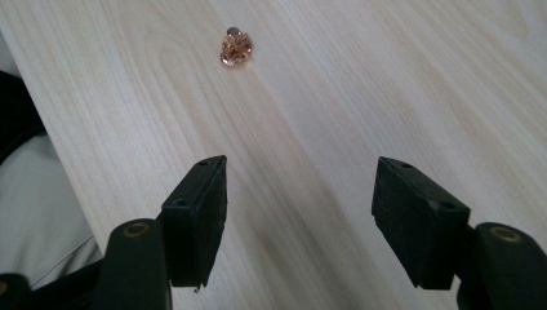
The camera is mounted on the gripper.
1. depth from camera for the spot at pixel x=147, y=71
Round it.
15 cm
2. depth from camera for the spot at pixel x=240, y=237
Round it.
13 cm
3. depth from camera for the spot at pixel x=132, y=100
Round it.
14 cm
